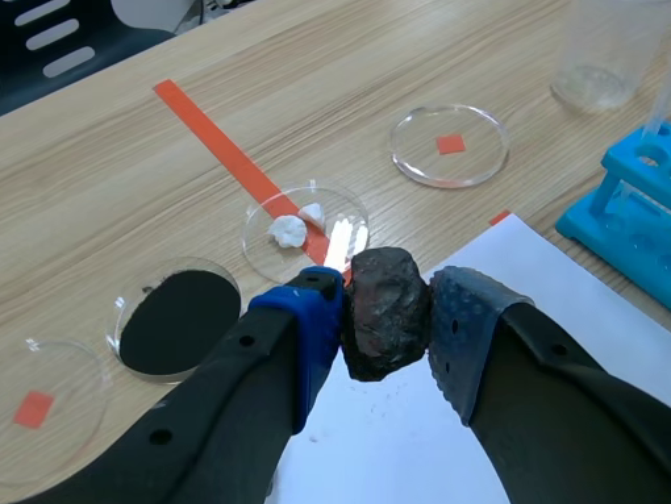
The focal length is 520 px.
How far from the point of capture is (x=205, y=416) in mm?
78

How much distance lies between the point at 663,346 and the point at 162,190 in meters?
0.358

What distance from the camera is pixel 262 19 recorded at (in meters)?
0.546

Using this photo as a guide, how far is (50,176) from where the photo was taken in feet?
1.381

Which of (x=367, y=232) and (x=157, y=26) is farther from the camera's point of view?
(x=157, y=26)

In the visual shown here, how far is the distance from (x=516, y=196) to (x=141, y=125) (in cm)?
31.6

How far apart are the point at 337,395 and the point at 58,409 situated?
0.545 ft

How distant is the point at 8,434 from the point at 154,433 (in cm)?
28.2

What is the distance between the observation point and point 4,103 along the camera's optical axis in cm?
93.6

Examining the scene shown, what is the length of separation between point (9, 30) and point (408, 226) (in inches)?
34.98

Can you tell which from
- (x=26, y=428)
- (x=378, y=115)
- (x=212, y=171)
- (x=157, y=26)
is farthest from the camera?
(x=157, y=26)

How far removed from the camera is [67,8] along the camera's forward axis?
0.953 metres

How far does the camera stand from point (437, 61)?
483 millimetres

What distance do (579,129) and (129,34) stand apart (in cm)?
93.7

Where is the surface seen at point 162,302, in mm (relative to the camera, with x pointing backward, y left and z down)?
(-338, 114, 33)

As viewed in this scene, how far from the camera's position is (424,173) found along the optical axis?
0.397m

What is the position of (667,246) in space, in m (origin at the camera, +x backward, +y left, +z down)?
(-0.328, -0.210, -0.003)

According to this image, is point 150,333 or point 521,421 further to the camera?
point 150,333

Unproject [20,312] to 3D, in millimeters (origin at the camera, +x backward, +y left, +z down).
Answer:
(-342, 213, 41)

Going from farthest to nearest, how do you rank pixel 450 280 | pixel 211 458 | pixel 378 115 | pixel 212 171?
1. pixel 378 115
2. pixel 212 171
3. pixel 450 280
4. pixel 211 458

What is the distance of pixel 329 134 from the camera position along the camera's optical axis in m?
0.431

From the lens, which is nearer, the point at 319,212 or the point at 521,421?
the point at 521,421

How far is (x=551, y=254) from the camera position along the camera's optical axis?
344 millimetres
